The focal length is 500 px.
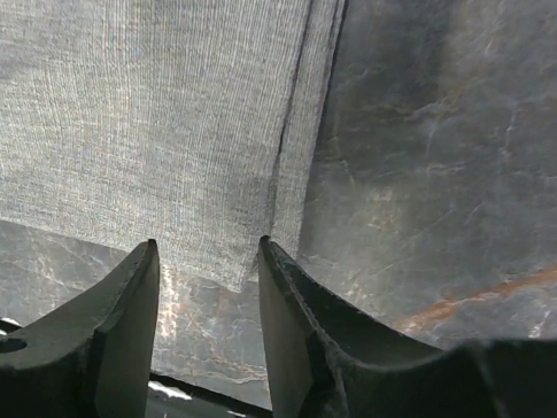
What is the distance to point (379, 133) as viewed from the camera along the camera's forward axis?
6.02 inches

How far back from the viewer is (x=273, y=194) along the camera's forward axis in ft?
0.56

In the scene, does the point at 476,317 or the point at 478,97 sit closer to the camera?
the point at 478,97

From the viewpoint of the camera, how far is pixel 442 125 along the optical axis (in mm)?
148

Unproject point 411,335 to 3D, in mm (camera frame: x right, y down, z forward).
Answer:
(48, 46, 190)

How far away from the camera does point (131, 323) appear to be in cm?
9.3

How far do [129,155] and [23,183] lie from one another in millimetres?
52

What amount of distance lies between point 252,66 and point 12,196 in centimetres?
12.0

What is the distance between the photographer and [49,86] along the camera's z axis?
6.42 inches

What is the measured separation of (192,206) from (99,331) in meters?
0.10

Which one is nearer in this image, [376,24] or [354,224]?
[376,24]

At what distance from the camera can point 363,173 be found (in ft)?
0.53

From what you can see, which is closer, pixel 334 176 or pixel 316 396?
pixel 316 396

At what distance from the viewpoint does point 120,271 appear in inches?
4.45

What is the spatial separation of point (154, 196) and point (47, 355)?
12.1cm

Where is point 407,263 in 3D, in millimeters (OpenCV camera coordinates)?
(42, 18, 175)

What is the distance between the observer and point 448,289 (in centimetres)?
17.7

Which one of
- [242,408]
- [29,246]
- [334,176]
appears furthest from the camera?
[242,408]

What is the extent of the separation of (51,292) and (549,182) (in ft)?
0.66

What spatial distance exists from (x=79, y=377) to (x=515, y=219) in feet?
0.46

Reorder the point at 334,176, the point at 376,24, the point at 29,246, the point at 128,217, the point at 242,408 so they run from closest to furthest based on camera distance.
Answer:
the point at 376,24 → the point at 334,176 → the point at 128,217 → the point at 29,246 → the point at 242,408

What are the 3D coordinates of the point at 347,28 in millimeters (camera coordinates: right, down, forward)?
(19, -50, 139)

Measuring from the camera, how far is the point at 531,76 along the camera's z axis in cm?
13.7
